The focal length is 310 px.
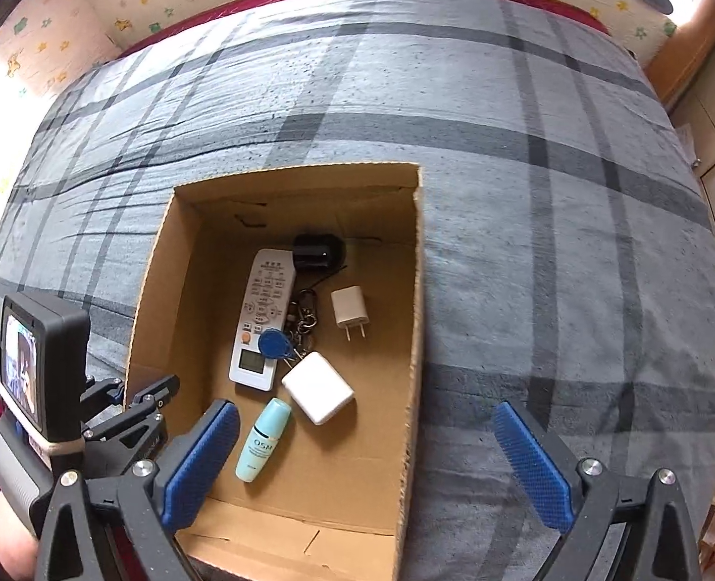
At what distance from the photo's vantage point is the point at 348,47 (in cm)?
42.3

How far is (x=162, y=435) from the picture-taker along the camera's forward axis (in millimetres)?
157

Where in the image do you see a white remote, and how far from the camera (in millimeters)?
(264, 320), 278 millimeters

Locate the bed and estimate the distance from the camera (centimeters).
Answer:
[526,128], 32.7 centimeters

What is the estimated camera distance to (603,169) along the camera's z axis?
0.969ft

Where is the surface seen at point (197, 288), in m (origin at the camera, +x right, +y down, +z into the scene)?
(-0.155, -0.004, 0.273)

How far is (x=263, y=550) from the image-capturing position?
6.61 inches

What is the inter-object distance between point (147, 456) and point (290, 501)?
6.26 inches

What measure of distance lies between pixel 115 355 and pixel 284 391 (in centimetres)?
26.2

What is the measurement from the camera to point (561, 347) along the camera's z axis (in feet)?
0.81

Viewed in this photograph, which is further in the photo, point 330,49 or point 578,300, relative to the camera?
point 330,49

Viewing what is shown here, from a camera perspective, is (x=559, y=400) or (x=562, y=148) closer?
(x=559, y=400)

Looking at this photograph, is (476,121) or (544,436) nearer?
(544,436)

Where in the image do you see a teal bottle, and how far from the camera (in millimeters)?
(264, 441), 239 millimeters

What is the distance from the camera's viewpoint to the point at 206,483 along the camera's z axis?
0.262ft

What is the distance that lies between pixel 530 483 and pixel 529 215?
0.29m

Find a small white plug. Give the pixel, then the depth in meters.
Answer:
(350, 307), 0.266 meters

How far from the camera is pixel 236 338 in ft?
0.92

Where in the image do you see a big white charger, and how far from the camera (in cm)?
[318,388], 24.5 cm

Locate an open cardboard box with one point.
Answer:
(415, 285)

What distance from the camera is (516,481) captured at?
8.58 inches

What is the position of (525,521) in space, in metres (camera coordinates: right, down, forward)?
(0.159, 0.217, 0.202)

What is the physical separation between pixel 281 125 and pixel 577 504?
46.6 cm
